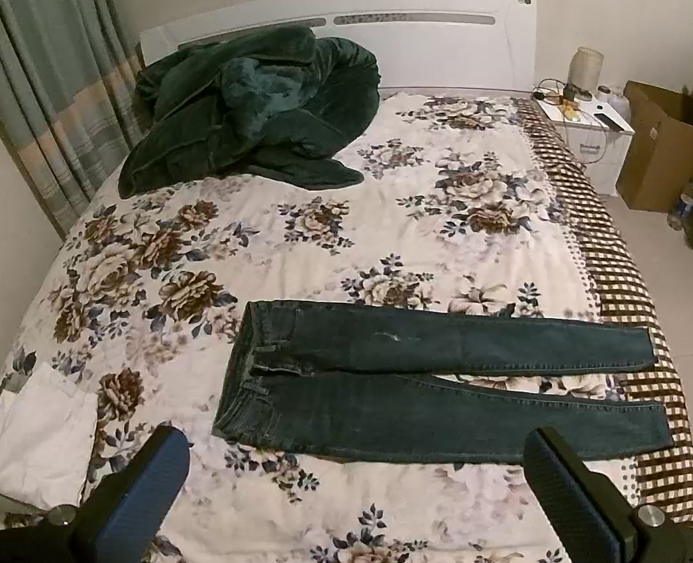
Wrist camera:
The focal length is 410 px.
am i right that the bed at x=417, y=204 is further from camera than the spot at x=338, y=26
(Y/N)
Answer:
N
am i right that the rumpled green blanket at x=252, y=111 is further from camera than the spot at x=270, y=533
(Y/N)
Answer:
Y
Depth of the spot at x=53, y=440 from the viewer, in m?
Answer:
~0.761 m
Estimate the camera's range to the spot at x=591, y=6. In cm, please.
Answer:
~157.1 cm
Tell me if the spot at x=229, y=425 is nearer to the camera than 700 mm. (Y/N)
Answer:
N
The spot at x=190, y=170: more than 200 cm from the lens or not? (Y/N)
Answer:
N
